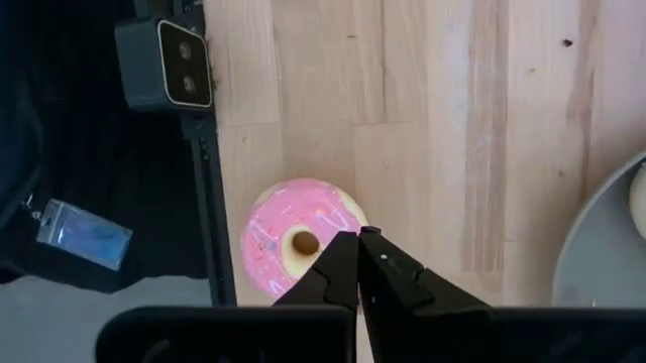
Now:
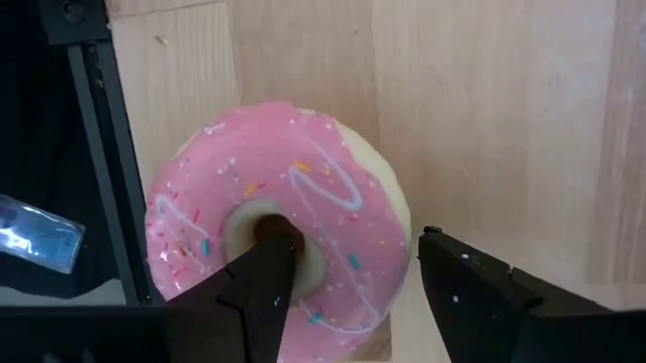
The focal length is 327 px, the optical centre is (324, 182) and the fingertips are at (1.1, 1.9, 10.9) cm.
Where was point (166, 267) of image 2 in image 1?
[252, 256]
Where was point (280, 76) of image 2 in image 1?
[307, 160]
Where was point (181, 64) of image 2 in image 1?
[254, 151]
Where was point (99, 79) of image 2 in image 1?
[206, 156]
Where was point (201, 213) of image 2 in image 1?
[272, 230]
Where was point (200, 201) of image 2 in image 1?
[272, 224]
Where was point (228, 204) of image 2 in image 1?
[285, 226]
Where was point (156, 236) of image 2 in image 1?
[248, 241]
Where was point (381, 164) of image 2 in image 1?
[355, 209]
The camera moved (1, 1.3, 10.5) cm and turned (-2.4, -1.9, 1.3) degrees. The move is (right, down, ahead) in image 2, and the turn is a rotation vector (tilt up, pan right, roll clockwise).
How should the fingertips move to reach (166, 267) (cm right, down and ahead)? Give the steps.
Same point in image 1: (252, 256)
Lens distortion: small
Corrected for the turn = (252, 256) rotated by (2.4, 1.9, -1.3) degrees = (265, 243)
Disparity in x = 265 - 166 = 99 px
Pixels from centre = 265 - 324 = -59 px
Depth = (focal length * move right - pixels from centre * move ahead) / disparity = (327 * 1 - (-59) * 10.5) / 99 = (327 - (-619.5)) / 99 = 946.5 / 99 = 9.6 cm
Right of the camera = (x - centre x) * depth / focal length = (166 - 324) * 9.6 / 327 = -4.6 cm
Down from the camera = (y - centre y) * depth / focal length = (267 - 182) * 9.6 / 327 = 2.5 cm
Offset = (right, down, depth) - fingertips = (-4.6, 2.5, 9.6) - (1.1, 1.9, 10.9) = (-5.7, 0.6, -1.3) cm
Between the fingers? no
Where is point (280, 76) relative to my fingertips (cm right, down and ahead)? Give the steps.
Same point in image 1: (307, 160)
Lens distortion: small
Corrected for the turn = (307, 160) rotated by (2.4, 1.9, -1.3) degrees = (317, 146)
Disparity in y = 146 - 76 = 70 px
Pixels from centre = 146 - 182 = -36 px
Depth = (focal length * move down - pixels from centre * move ahead) / disparity = (327 * 1.3 - (-36) * 10.5) / 70 = (425.1 - (-378)) / 70 = 803.1 / 70 = 11.5 cm
Right of the camera = (x - centre x) * depth / focal length = (280 - 324) * 11.5 / 327 = -1.5 cm
Down from the camera = (y - centre y) * depth / focal length = (76 - 182) * 11.5 / 327 = -3.7 cm
Offset = (right, down, depth) - fingertips = (-1.5, -3.7, 11.5) - (1.1, 1.9, 10.9) = (-2.6, -5.6, 0.6) cm
Between the fingers? no
